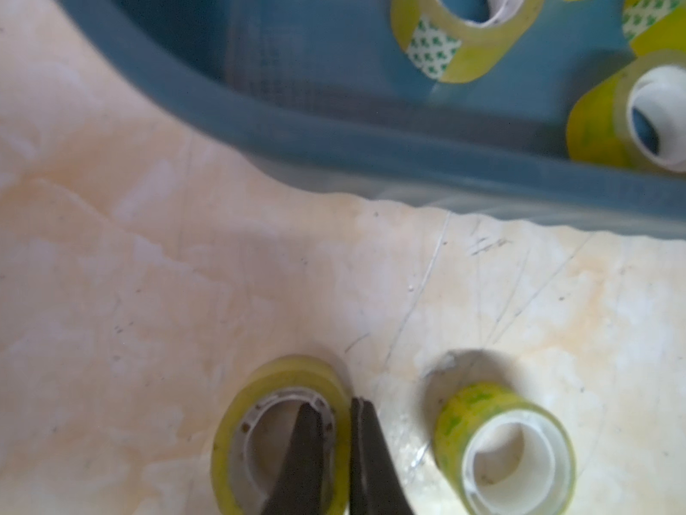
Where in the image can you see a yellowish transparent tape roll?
(239, 415)

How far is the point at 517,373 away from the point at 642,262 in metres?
0.07

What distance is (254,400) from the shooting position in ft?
0.28

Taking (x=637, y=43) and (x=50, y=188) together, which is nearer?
(x=50, y=188)

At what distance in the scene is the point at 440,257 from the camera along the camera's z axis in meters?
0.11

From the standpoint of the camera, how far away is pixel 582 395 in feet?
0.38

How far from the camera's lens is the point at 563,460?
9.6 cm

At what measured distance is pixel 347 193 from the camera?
106 millimetres

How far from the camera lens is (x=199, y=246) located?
9.9 cm

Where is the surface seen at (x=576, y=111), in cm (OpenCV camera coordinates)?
(9.1, -5.3, 11.5)

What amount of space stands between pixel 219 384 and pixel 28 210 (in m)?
0.08

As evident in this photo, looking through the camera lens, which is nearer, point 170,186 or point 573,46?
point 170,186

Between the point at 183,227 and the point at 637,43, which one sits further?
the point at 637,43

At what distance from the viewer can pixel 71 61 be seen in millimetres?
95

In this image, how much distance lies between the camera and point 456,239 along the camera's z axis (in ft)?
0.37

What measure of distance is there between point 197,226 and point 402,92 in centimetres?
8.8

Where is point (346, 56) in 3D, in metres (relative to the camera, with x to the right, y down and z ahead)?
(0.001, -0.070, 0.106)

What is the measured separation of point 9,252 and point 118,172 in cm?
4.2
